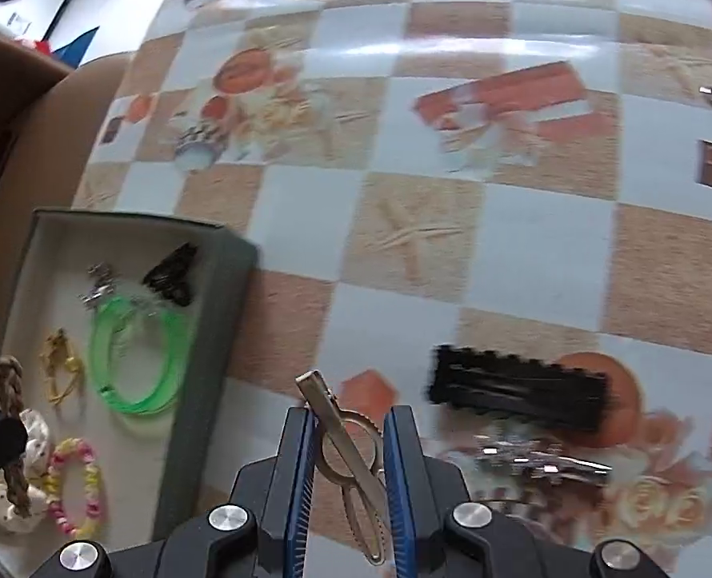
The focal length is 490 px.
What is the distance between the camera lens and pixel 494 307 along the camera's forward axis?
0.739 ft

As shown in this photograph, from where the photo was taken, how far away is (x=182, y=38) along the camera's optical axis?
1.205 feet

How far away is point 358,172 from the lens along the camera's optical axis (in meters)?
0.27

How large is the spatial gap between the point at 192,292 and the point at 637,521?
27.1 cm

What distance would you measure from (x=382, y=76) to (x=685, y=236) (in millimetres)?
194

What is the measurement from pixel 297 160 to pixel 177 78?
0.16 metres

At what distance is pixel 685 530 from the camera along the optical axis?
166 millimetres

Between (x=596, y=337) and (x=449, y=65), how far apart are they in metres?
0.17

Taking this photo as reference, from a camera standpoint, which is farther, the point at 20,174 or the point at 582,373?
the point at 20,174

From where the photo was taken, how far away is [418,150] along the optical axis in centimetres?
25.9

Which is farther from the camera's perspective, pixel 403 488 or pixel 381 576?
pixel 381 576

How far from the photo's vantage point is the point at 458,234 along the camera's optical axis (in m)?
0.24

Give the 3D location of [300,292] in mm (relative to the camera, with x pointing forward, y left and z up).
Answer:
(266, 30, -2)

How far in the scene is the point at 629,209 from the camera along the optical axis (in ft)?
0.69

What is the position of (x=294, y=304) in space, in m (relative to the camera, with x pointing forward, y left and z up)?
(0.266, 0.033, -0.009)

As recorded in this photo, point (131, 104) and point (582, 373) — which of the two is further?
point (131, 104)

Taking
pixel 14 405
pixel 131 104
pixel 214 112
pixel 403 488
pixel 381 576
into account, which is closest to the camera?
pixel 403 488

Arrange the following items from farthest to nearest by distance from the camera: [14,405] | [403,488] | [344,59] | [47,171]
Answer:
[47,171], [344,59], [14,405], [403,488]

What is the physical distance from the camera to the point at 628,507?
0.590ft

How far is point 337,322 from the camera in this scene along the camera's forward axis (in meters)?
0.25

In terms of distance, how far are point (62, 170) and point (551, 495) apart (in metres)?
0.70

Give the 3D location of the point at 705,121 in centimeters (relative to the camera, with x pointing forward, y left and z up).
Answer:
(20.1, -18.4, 8.9)

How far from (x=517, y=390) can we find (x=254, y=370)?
14.1 cm
